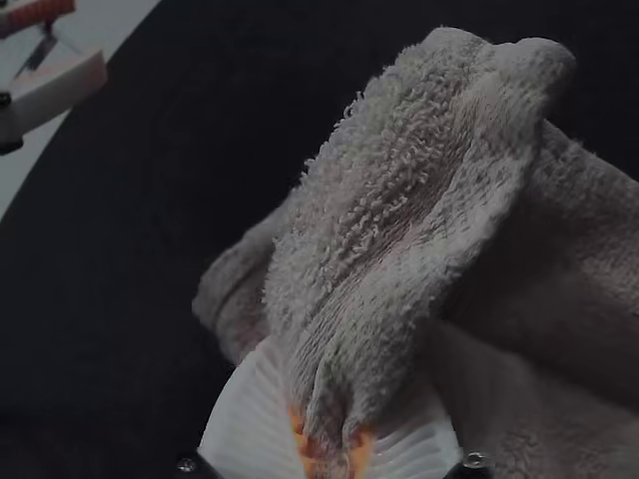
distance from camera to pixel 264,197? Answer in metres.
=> 0.231 m from the camera.
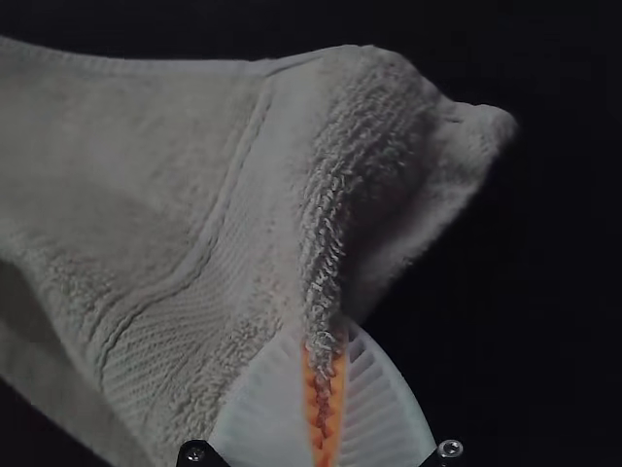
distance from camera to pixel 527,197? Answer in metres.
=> 0.162 m from the camera.
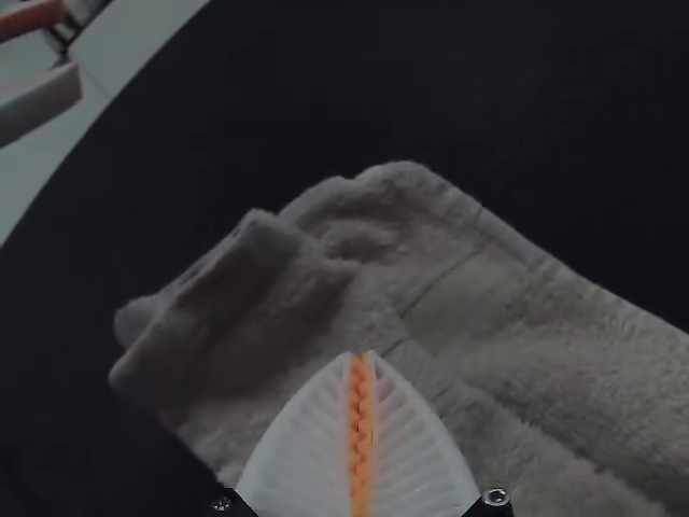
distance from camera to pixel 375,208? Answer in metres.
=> 0.199 m from the camera.
